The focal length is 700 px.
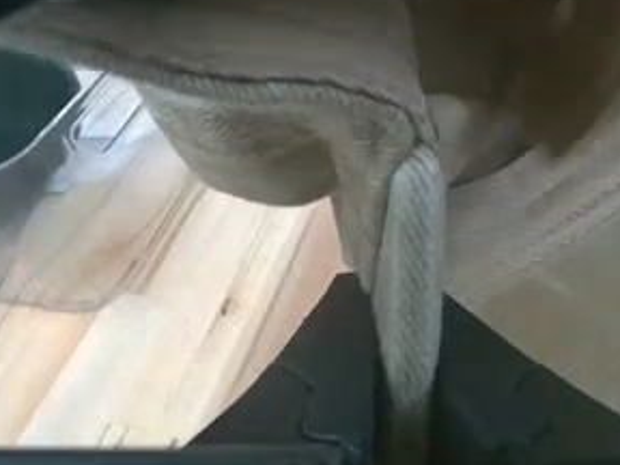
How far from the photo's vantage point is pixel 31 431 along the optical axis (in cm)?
34.1

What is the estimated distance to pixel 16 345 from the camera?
1.262 feet

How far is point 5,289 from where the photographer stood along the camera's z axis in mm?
419

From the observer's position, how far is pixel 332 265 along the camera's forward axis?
358 millimetres

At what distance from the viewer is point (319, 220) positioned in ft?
1.261

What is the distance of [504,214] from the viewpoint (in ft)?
0.399

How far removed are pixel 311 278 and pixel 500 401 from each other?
29.0 cm

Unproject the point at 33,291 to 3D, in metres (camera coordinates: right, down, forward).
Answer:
(-0.160, 0.034, 0.410)

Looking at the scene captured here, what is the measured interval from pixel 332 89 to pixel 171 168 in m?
0.388

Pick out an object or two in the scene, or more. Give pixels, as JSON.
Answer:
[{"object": "tan hat", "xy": [534, 164]}]

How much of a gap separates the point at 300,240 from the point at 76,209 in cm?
16.7

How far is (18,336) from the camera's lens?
390mm

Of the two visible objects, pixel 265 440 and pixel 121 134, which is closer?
pixel 265 440

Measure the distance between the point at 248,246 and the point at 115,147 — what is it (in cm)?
16.8

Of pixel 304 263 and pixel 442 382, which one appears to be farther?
pixel 304 263

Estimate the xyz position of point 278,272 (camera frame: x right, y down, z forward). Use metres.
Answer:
(-0.016, 0.020, 0.367)

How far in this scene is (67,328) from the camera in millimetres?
382

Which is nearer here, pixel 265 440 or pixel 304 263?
pixel 265 440
